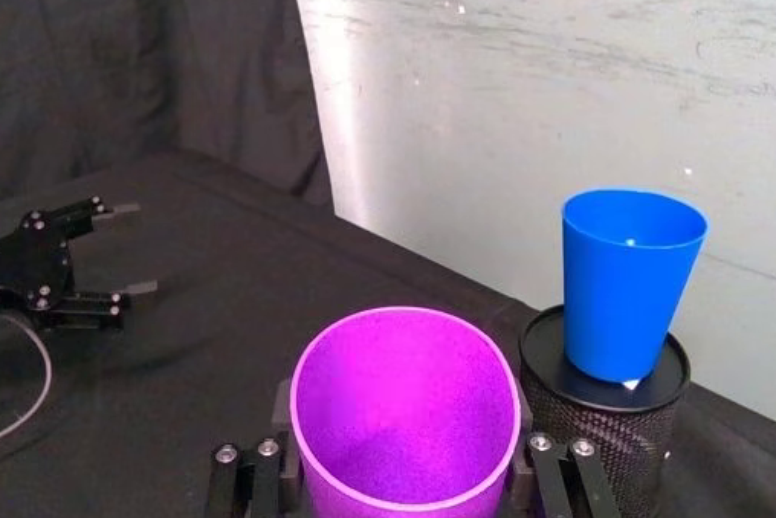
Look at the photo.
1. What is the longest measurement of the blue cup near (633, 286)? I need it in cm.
9 cm
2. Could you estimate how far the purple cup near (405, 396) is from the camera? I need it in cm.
17 cm
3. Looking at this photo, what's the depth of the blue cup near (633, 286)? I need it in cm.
26 cm
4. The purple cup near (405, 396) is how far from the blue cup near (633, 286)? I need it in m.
0.15 m
